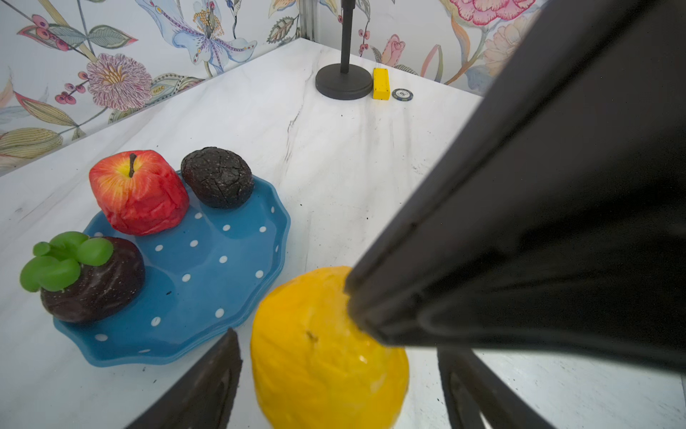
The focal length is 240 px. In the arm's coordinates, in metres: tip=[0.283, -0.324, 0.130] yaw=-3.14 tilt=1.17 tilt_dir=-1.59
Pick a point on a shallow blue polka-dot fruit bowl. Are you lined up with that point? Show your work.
Shallow blue polka-dot fruit bowl: at (215, 260)
Spot straight below the gripper: (333, 385)
Error right in the image ≈ -0.115 m
Error up in the image ≈ 0.091 m
Image right, in the arm's axes = (cos(yaw), sin(yaw)) = (cos(-3.14), sin(-3.14)) = (-1.000, -0.002)
Image up, in the arm's axes = (-sin(yaw), cos(yaw)) = (0.002, -1.000)
Move = error right * image right + error up * image up = -0.115 * (-1.000, -0.002) + 0.091 * (0.002, -1.000) = (0.115, -0.091) m
New position = tip + move = (0.283, -0.324) + (0.115, -0.091) = (0.398, -0.415) m
Distance to move = sqrt(0.115^2 + (-0.091)^2) = 0.147 m
Lined up (within 0.02 m)? 0.147 >= 0.02, so no
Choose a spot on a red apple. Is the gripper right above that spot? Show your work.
Red apple: at (141, 195)
Spot straight below the gripper: (333, 385)
Error right in the image ≈ -0.165 m
Error up in the image ≈ 0.115 m
Image right, in the arm's axes = (cos(yaw), sin(yaw)) = (cos(-3.14), sin(-3.14)) = (-1.000, -0.002)
Image up, in the arm's axes = (-sin(yaw), cos(yaw)) = (0.002, -1.000)
Move = error right * image right + error up * image up = -0.165 * (-1.000, -0.002) + 0.115 * (0.002, -1.000) = (0.165, -0.115) m
New position = tip + move = (0.283, -0.324) + (0.165, -0.115) = (0.448, -0.439) m
Distance to move = sqrt(0.165^2 + (-0.115)^2) = 0.201 m
Lined up (within 0.02 m)? 0.201 >= 0.02, so no
